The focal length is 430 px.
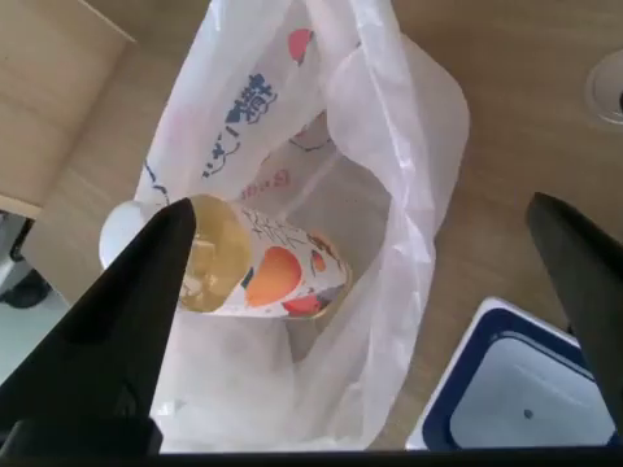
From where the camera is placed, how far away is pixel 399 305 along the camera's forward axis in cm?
25.4

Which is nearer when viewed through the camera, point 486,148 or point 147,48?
point 486,148

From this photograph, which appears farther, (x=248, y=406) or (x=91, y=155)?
(x=91, y=155)

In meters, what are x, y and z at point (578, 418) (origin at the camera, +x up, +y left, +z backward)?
(-0.086, -0.123, -0.190)

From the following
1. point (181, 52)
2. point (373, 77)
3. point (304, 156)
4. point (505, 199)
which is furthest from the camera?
point (181, 52)

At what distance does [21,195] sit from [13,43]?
0.631 feet

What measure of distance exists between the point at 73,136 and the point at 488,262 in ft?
1.820

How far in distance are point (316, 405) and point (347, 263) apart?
0.348 ft

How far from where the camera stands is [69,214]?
57.4 cm

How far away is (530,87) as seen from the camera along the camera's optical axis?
12.41 inches

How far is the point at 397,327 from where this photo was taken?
25.1 centimetres

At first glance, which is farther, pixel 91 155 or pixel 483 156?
pixel 91 155

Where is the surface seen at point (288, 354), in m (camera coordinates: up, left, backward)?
(-0.096, 0.017, -0.335)

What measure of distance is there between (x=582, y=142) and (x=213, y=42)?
24.9cm

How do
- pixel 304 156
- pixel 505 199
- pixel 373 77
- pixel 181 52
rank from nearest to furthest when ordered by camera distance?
pixel 373 77 → pixel 505 199 → pixel 304 156 → pixel 181 52

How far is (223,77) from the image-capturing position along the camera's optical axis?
237 mm

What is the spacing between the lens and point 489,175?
12.22 inches

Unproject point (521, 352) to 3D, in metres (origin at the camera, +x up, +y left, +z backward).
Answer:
(-0.061, -0.108, -0.213)

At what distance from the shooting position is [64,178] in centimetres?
59.9

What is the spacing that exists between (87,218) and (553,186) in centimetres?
52.3

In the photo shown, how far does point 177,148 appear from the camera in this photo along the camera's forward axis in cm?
23.2

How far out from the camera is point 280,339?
0.338 m

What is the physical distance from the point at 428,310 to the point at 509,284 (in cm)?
5.7
